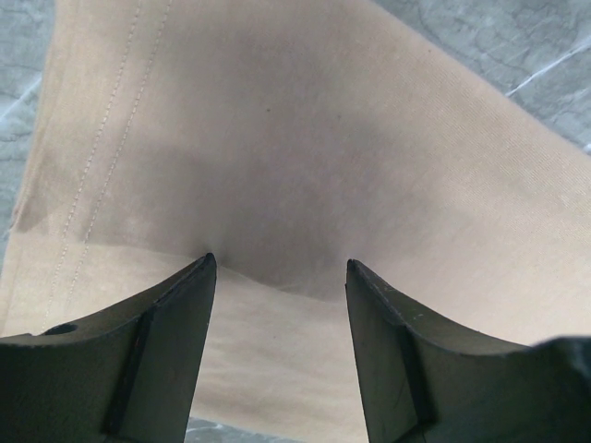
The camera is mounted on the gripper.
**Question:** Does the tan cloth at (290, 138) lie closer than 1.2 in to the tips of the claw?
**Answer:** no

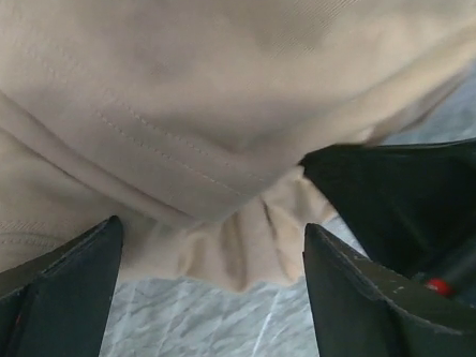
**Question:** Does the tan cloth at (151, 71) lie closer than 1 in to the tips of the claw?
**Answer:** no

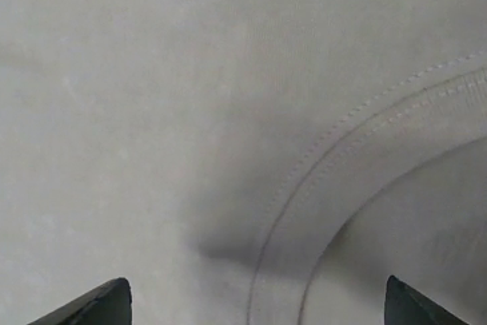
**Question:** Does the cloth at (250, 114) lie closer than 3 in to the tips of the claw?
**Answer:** yes

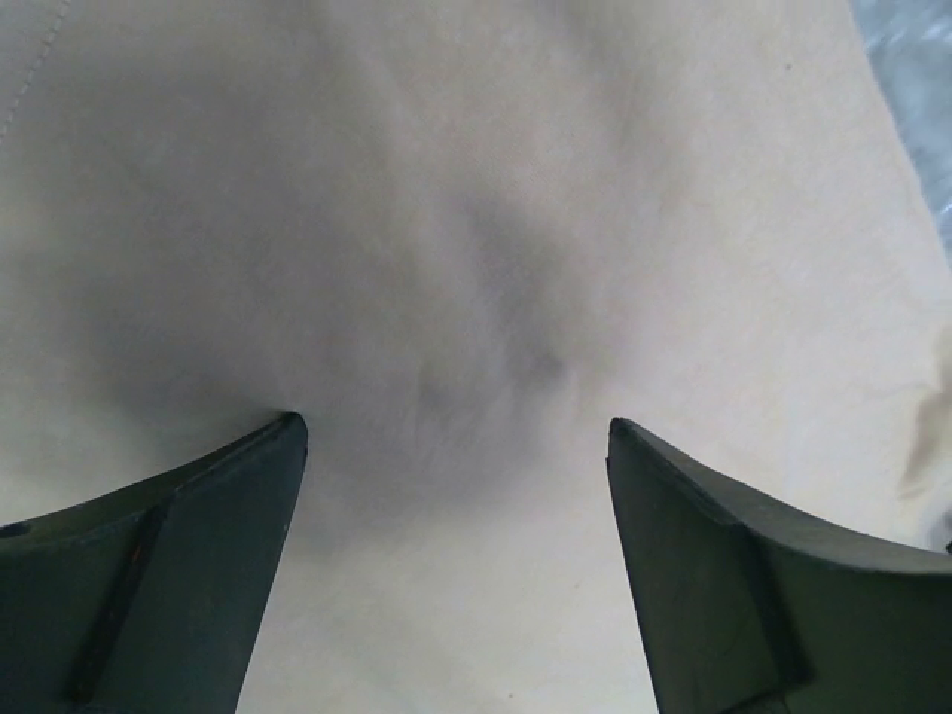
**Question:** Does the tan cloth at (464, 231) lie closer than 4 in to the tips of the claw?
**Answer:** yes

